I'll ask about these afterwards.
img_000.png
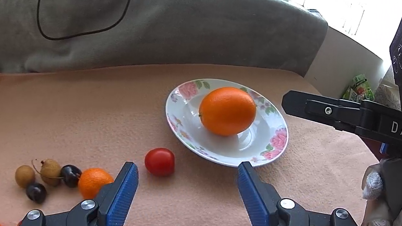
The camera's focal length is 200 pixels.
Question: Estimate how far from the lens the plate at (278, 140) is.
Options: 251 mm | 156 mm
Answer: 251 mm

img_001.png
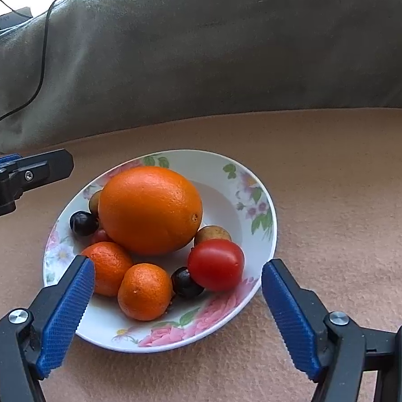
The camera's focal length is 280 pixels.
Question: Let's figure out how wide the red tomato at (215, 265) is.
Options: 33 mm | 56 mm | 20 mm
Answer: 33 mm

